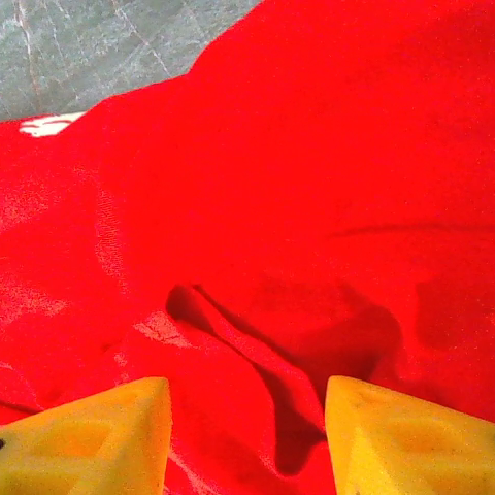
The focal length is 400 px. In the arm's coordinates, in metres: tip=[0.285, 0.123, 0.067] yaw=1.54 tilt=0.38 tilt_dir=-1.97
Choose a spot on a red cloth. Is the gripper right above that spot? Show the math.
Red cloth: at (337, 200)
Going straight down, the gripper lands at: (278, 341)
Gap right in the picture ≈ 0.013 m
Gap up in the picture ≈ 0.039 m
Picture right, in the arm's axes = (cos(yaw), sin(yaw)) = (cos(1.54), sin(1.54)) = (0.031, 1.000)
Picture up, in the arm's axes = (-sin(yaw), cos(yaw)) = (-1.000, 0.031)
Move = gap right × picture right + gap up × picture up = 0.013 × (0.031, 1.000) + 0.039 × (-1.000, 0.031) = (-0.039, 0.014) m
New position = tip + move = (0.285, 0.123) + (-0.039, 0.014) = (0.246, 0.137) m
Length of the move = √((-0.039)² + 0.014²) = 0.041 m
Lined up (within 0.02 m)? 0.041 ≥ 0.02, so no
